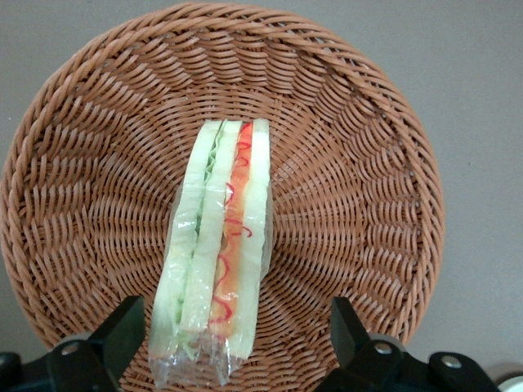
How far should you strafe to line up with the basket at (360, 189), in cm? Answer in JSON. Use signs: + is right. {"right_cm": 8.7}
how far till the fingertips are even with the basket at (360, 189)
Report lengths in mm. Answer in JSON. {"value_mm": 91}
